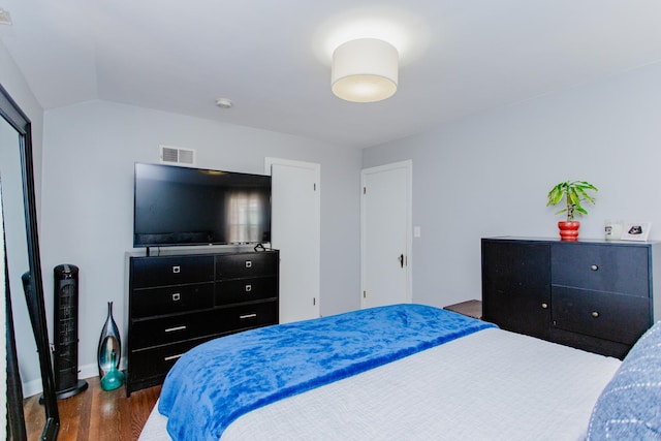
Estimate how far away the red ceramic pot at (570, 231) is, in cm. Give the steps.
Opposite edges: (557, 225), (580, 225)
Physical span ~ 16.0 cm
Span in pixels = 580 - 557 = 23 px
Focal length ~ 340 px
Distance = focal length * physical span / span in pixels = 340 * 16.0 / 23 = 236.5 cm
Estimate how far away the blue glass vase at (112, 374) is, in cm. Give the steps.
Opposite edges: (115, 352), (102, 389)
Physical span ~ 30.5 cm
Span in pixels = sqrt((115 - 102)**2 + (389 - 352)**2) = 39 px
Distance = focal length * physical span / span in pixels = 340 * 30.5 / 39 = 265.9 cm
